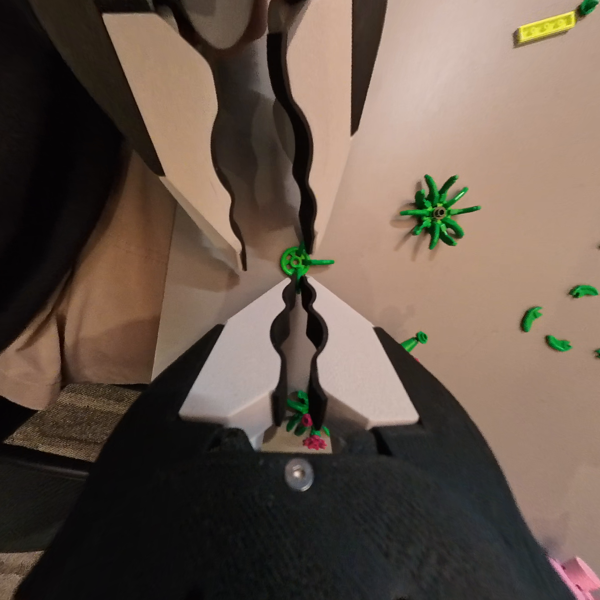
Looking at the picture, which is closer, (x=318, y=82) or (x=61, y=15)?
(x=61, y=15)

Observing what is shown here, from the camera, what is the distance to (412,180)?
0.520ft

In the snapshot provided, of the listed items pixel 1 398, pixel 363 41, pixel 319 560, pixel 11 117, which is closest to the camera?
pixel 319 560

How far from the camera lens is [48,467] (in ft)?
0.664

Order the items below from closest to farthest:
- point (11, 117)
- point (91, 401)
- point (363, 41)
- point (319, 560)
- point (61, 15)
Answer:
point (319, 560)
point (61, 15)
point (363, 41)
point (11, 117)
point (91, 401)

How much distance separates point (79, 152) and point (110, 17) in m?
0.118

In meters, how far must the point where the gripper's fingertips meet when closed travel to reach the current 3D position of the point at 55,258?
0.157

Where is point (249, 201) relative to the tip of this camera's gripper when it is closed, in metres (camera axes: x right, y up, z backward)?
(-0.031, 0.047, -0.003)

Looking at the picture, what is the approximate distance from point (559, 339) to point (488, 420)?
7.7cm

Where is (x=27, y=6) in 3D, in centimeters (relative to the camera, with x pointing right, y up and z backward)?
(-11.9, 12.8, -11.0)

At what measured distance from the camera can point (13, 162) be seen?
120 millimetres

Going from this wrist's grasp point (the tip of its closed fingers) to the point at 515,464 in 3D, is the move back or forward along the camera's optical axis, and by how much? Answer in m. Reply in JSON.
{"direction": "forward", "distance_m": 0.044}

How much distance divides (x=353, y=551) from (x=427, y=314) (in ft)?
0.516

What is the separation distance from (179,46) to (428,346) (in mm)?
194

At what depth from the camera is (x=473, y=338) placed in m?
0.178

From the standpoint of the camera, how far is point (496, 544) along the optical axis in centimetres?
4.1

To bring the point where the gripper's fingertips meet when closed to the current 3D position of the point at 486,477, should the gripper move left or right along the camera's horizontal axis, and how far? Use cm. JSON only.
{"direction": "right", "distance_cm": 3.9}

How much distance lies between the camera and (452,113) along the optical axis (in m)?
0.153

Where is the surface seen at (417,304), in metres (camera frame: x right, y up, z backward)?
(0.080, -0.003, -0.172)

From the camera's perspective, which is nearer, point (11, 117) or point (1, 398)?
point (11, 117)

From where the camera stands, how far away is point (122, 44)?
0.223ft

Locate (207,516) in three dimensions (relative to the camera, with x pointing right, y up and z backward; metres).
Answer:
(-0.016, -0.038, -0.044)

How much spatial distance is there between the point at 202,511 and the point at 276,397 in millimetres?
30

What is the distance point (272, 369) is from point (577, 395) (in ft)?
0.817

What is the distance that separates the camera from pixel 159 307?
0.206 m

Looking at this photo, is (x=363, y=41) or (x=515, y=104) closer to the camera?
(x=363, y=41)

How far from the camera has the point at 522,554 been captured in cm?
4.3
